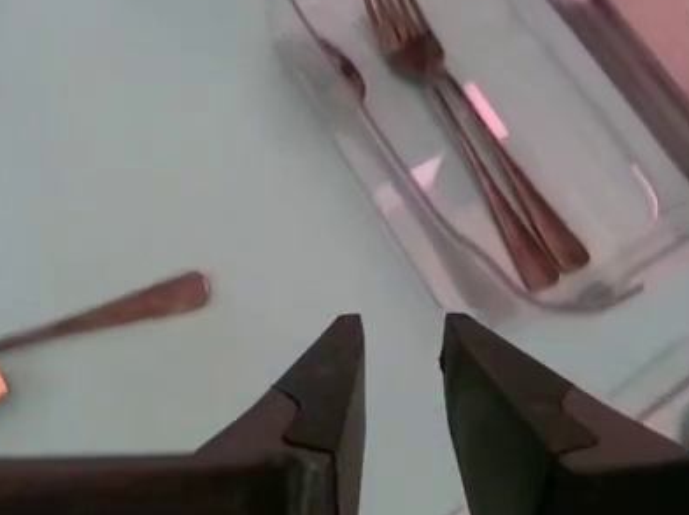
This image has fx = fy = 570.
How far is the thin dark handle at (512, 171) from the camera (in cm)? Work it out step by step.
True size ≈ 13.6 cm
Edges: (446, 73), (579, 269)
Size in the image = √((579 − 446)² + (269 − 73)²) = 237 px
Depth = focal length × true size / size in the image = 570 × 13.6 / 237 = 32.7 cm
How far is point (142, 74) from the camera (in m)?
0.33
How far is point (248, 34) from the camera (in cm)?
34.2
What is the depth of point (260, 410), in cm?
7.1
